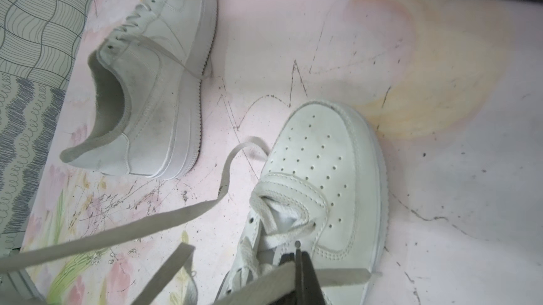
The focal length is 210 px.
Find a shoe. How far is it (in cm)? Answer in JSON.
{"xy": [319, 194], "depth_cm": 13.2}
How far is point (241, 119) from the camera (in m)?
0.25
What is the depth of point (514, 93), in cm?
14.4
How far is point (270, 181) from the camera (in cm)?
14.5
